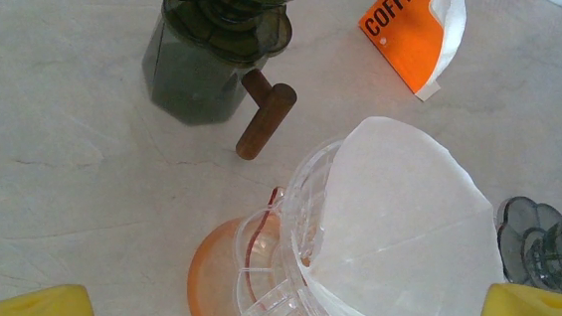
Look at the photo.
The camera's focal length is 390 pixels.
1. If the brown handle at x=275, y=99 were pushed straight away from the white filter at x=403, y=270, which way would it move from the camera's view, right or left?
Left
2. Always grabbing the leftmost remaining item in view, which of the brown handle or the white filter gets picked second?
The white filter
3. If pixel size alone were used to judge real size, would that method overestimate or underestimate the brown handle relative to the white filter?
Underestimate
